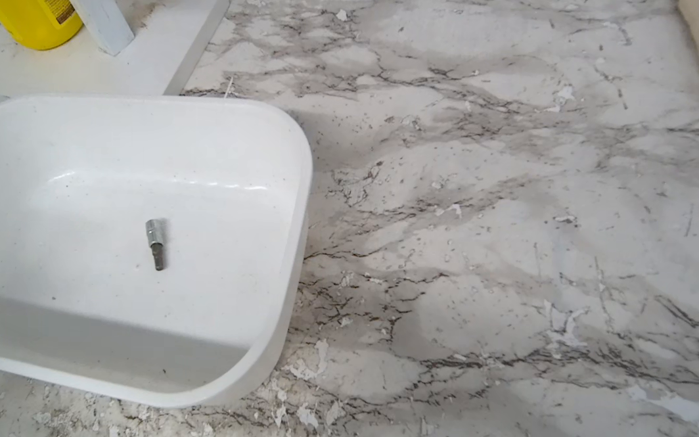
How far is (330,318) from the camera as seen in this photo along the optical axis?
0.257 meters

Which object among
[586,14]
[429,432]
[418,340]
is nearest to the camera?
[429,432]

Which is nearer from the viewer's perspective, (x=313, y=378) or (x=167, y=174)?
(x=313, y=378)

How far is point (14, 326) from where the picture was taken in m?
0.261

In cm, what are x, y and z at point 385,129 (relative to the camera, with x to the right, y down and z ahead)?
(2.3, -5.7, 32.4)

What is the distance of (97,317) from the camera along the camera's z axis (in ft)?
0.858

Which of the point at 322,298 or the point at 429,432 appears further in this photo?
the point at 322,298

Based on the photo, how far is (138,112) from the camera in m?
0.270

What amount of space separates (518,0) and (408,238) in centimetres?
20.8

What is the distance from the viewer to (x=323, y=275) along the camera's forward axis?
0.888ft

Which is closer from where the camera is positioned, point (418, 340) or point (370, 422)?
point (370, 422)

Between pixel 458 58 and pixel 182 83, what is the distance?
0.214 m

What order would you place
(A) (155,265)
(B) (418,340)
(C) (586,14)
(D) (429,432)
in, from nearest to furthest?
(D) (429,432) < (B) (418,340) < (A) (155,265) < (C) (586,14)

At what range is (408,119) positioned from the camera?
0.326m

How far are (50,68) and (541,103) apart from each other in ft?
1.270

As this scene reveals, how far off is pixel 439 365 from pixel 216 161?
18.2 centimetres

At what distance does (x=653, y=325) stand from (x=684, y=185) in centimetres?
8.6

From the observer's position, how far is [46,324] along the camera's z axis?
0.260 meters

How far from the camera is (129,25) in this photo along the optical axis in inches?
14.83

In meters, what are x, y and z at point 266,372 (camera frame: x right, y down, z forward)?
(-0.044, 0.075, 0.221)

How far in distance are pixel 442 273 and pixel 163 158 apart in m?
0.197

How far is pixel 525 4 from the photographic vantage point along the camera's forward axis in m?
0.373

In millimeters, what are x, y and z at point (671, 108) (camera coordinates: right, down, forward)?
(195, -61, 316)
